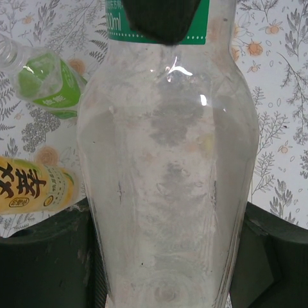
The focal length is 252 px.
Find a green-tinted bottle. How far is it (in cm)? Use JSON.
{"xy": [45, 80], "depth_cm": 27.1}
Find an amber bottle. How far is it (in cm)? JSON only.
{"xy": [16, 189], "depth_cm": 24.6}
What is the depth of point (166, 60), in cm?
6.7
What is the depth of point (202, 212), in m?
0.08
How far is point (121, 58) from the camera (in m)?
0.07
